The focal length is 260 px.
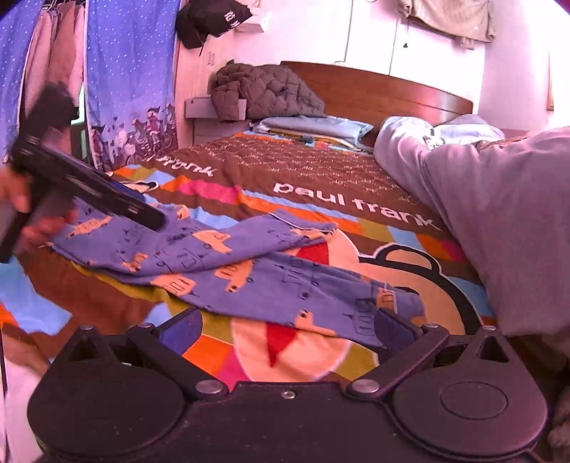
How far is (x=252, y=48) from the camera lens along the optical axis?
1758 millimetres

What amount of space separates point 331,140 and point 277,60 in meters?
0.969

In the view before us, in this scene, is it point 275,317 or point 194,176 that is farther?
point 194,176

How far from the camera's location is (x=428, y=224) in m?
0.571

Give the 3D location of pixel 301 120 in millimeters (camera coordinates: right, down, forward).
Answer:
(77, -781, 1533)

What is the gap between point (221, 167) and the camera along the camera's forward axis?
0.753 meters

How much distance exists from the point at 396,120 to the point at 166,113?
1330 millimetres

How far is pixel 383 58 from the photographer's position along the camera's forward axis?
5.151 ft

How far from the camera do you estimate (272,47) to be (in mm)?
1722

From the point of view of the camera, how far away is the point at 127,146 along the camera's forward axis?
103.9 cm

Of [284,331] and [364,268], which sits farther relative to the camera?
[364,268]

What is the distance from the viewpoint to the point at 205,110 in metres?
1.487

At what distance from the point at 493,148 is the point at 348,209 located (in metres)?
0.349

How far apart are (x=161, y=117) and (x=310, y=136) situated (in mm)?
845

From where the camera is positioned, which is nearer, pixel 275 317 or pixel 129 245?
pixel 275 317

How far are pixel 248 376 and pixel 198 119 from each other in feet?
5.971

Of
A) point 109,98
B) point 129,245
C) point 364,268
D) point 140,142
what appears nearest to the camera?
point 129,245

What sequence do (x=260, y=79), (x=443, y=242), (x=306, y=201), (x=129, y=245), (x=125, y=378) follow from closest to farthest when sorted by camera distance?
(x=125, y=378)
(x=129, y=245)
(x=443, y=242)
(x=306, y=201)
(x=260, y=79)

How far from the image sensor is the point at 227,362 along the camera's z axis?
0.676 ft

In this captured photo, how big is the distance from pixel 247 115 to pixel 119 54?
871 mm

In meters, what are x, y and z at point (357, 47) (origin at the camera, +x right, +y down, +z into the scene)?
(0.530, -1.518, 1.580)

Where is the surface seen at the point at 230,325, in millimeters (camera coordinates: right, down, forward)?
(-57, 78, 247)

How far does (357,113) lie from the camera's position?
5.637 ft
